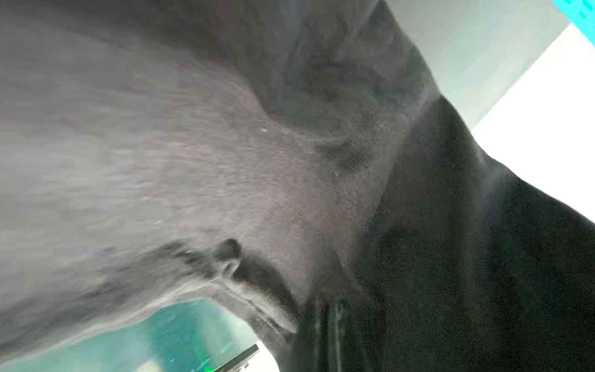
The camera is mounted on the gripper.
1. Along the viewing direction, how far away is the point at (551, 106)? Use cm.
46.8 centimeters
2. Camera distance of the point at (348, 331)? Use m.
0.083 meters
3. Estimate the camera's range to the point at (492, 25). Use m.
0.200 meters
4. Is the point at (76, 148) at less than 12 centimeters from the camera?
Yep
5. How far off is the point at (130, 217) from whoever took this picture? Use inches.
4.3 inches
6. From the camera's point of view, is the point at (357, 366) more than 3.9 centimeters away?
Yep
